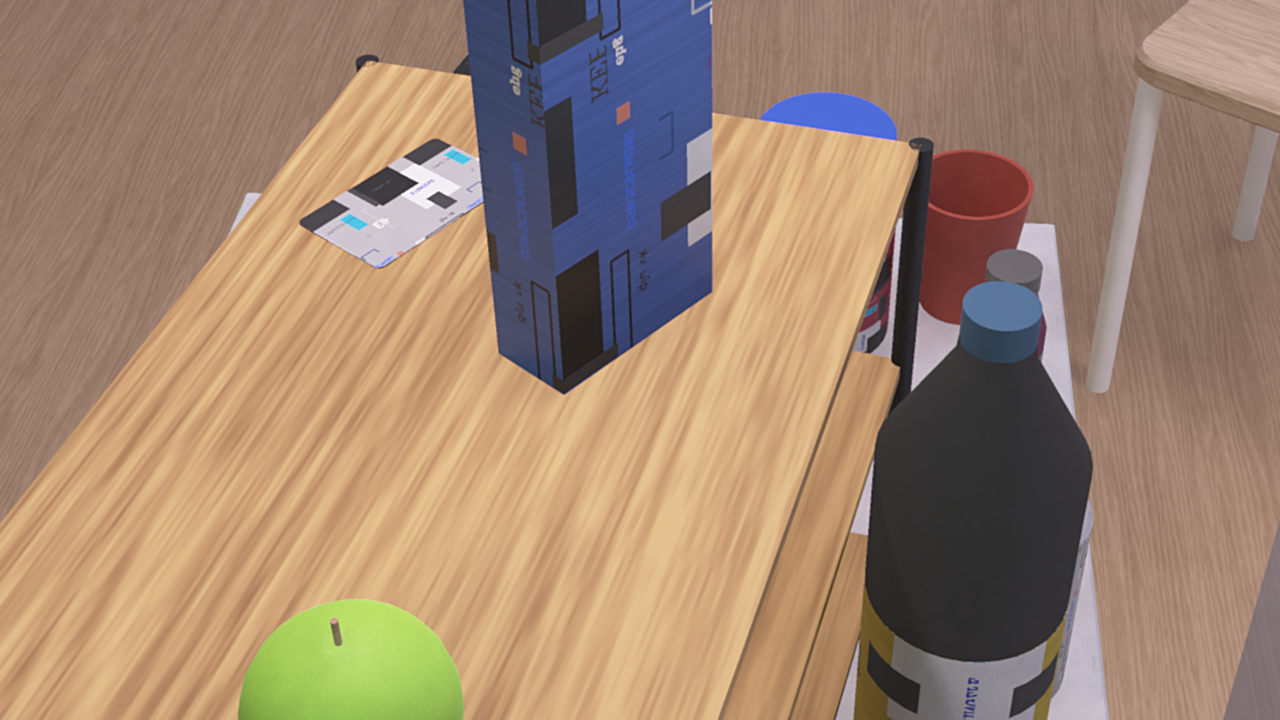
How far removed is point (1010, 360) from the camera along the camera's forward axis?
703 millimetres

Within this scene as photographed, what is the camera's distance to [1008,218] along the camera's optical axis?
1.117 metres

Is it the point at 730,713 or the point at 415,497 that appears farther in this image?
the point at 730,713

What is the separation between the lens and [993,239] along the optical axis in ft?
3.694

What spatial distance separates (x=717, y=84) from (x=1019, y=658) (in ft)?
6.711

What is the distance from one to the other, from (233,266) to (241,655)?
8.72 inches

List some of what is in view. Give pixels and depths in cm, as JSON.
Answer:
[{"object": "card", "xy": [401, 204], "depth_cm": 83.2}, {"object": "cup", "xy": [967, 236], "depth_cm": 112.3}]

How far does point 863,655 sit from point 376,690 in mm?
332

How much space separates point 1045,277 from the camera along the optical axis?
1.214 meters

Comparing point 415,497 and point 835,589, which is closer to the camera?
point 415,497

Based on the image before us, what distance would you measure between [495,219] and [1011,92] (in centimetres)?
212.6

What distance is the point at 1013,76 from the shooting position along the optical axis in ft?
9.012

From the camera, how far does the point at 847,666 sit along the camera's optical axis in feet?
3.158

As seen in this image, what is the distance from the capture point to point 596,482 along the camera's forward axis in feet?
2.282

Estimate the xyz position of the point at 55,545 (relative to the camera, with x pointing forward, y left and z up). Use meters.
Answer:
(0.678, 0.214, -0.068)

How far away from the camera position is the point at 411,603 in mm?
652

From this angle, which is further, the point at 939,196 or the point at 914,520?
the point at 939,196

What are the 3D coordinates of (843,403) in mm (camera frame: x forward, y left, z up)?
(920, -101, -22)
